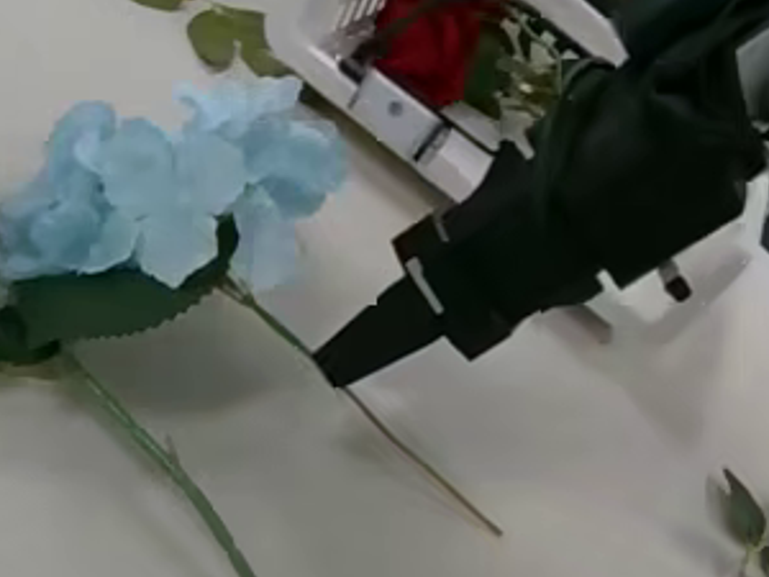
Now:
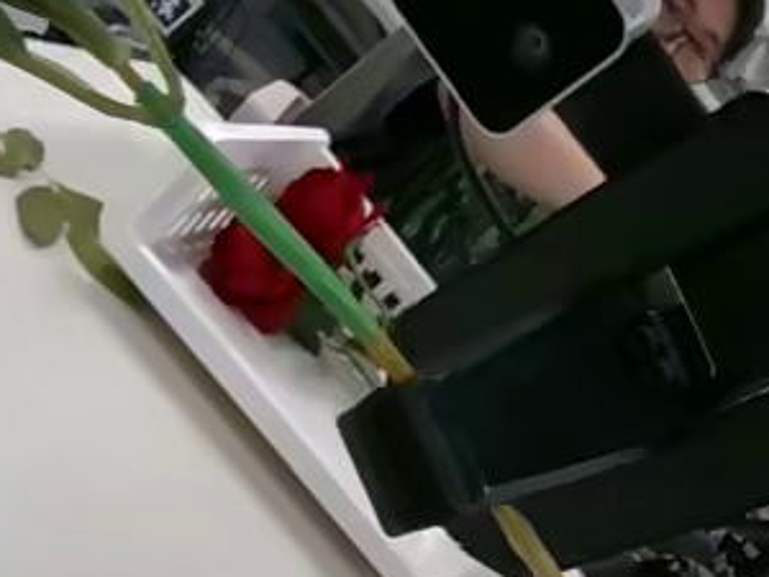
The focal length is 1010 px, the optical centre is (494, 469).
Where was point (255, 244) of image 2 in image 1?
[415, 19]
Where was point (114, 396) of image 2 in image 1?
hidden
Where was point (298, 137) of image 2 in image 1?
out of view
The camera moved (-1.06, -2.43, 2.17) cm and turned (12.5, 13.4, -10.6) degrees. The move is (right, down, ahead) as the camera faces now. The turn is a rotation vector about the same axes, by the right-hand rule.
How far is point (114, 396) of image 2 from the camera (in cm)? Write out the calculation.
In image 1: hidden, so can't triangulate
Estimated depth: about 60.8 cm
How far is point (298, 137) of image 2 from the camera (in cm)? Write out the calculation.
In image 1: out of view, so can't triangulate
Estimated depth: about 80.6 cm
